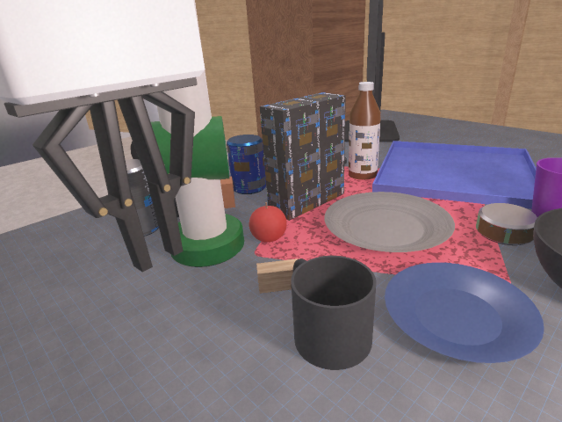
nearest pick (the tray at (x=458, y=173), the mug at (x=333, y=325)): mug
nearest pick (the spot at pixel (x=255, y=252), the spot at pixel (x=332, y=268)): spot at pixel (x=332, y=268)
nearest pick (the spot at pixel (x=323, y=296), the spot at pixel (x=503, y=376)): spot at pixel (x=503, y=376)
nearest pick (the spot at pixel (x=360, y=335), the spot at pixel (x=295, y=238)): spot at pixel (x=360, y=335)
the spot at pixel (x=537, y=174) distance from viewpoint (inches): 22.9
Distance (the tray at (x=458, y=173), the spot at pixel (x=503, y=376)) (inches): 21.5
